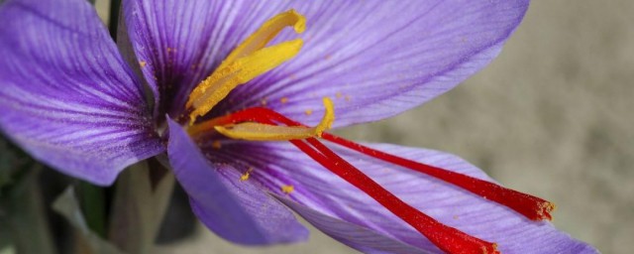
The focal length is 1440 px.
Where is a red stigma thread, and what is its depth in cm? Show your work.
Position in the image: (446, 176)
Edge pixels: (235, 113), (550, 211)
Apparent size = √((550 − 235)² + (211 − 113)²) = 330 px
Physical size ≈ 3.1 cm
Distance = focal length × physical size / apparent size = 1440 × 3.1 / 330 = 13.5 cm
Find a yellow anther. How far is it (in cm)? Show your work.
Position in the image: (279, 130)
Edge pixels: (216, 130), (334, 120)
Apparent size = √((334 − 216)² + (130 − 120)²) = 118 px
Physical size ≈ 1.1 cm
Distance = focal length × physical size / apparent size = 1440 × 1.1 / 118 = 13.4 cm
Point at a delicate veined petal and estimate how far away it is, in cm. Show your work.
Position in the image: (229, 197)
Edge pixels: (167, 149), (294, 241)
Apparent size = √((294 − 167)² + (241 − 149)²) = 157 px
Physical size ≈ 1.3 cm
Distance = focal length × physical size / apparent size = 1440 × 1.3 / 157 = 11.9 cm
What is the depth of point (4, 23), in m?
0.115
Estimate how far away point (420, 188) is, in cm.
14.3
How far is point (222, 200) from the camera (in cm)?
11.6
